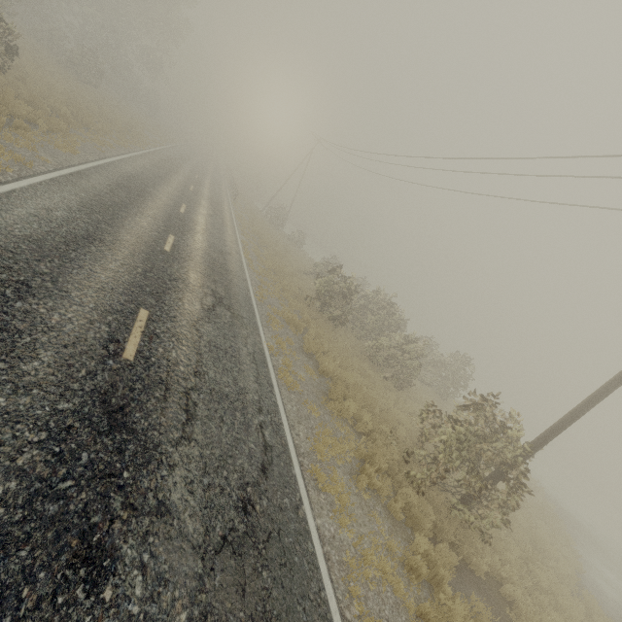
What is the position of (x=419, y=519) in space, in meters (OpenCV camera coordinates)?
(2.76, 5.32, 7.93)

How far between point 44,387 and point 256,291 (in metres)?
10.2

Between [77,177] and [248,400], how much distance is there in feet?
32.1

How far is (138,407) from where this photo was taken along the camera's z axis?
4.76 metres

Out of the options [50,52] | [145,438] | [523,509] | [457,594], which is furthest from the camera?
[50,52]

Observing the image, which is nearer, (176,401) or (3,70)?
(176,401)

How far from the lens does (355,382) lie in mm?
12258

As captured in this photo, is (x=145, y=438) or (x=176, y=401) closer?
(x=145, y=438)

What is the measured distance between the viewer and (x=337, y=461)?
7664 mm

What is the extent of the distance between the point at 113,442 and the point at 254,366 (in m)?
4.30

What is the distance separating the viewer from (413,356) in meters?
16.1

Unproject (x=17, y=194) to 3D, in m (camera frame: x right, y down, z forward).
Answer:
(-6.90, -2.72, 7.30)

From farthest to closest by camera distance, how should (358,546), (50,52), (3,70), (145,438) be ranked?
(50,52), (3,70), (358,546), (145,438)

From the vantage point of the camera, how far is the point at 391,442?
9484 millimetres

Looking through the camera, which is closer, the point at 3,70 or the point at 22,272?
the point at 22,272

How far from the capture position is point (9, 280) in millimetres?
5094

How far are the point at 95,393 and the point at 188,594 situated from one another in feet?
9.22

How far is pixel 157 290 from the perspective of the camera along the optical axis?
7887mm

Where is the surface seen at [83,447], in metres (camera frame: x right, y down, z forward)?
(-2.78, 1.66, 3.79)

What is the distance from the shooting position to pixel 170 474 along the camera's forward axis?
4.27m

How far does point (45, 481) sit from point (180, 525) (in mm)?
1563
